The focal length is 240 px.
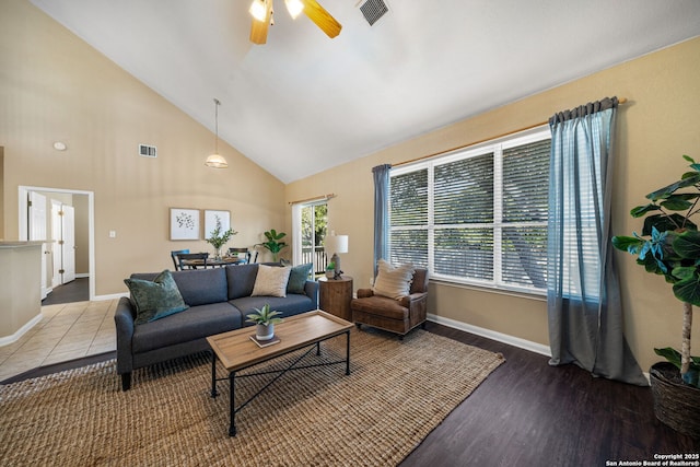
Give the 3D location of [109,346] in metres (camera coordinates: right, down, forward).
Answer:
(-2.71, 1.27, 2.75)

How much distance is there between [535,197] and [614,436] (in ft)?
6.77

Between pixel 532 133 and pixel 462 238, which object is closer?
pixel 532 133

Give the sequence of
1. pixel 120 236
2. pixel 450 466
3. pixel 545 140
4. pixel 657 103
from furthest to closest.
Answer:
pixel 120 236 → pixel 545 140 → pixel 657 103 → pixel 450 466

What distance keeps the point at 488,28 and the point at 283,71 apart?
8.28 ft

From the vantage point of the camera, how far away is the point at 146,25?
11.7 ft

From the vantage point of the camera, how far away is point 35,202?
4.30 metres

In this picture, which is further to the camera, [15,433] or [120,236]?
[120,236]

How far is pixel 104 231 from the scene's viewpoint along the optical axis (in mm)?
4648

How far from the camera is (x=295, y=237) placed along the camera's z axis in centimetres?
673

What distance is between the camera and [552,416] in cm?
173

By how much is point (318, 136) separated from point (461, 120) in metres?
2.41

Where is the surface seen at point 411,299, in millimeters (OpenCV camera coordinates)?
(746, 792, 2938)

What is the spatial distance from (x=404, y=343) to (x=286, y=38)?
3.89 m

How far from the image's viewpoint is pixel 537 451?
1451 millimetres

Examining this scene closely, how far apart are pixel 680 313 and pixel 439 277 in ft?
6.71

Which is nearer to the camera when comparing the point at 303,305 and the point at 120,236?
the point at 303,305

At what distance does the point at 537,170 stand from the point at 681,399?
2.08m

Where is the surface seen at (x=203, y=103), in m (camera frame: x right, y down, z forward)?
(-2.92, -2.60, 4.86)

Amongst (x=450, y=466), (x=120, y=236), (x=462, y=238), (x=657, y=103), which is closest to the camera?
(x=450, y=466)

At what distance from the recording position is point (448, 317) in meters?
3.34

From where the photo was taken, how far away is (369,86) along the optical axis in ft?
10.4

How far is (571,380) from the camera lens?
2137 mm
